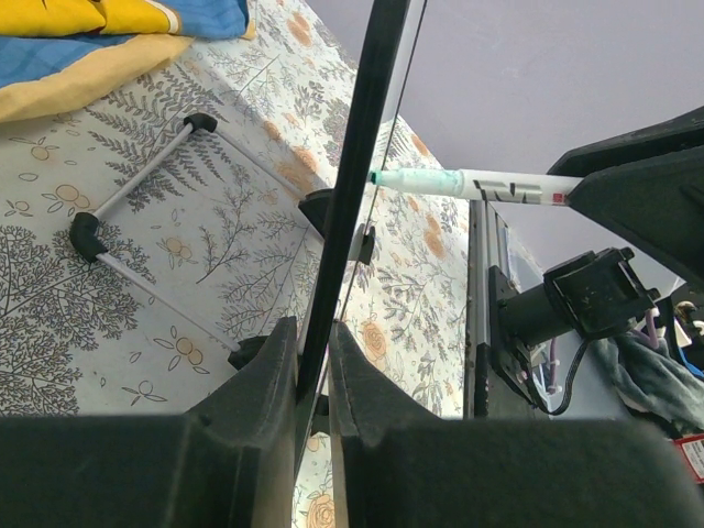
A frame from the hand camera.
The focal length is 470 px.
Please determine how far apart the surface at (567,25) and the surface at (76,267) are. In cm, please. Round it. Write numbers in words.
seventy-two centimetres
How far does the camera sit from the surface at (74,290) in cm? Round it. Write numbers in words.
twenty centimetres
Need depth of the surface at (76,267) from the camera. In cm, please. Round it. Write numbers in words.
twenty-one centimetres
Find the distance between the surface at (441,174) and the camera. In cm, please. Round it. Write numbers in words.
sixteen centimetres
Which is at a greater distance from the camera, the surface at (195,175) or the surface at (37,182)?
the surface at (195,175)
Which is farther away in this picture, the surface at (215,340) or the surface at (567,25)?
the surface at (567,25)
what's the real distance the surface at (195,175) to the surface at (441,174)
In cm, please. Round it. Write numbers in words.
twenty centimetres
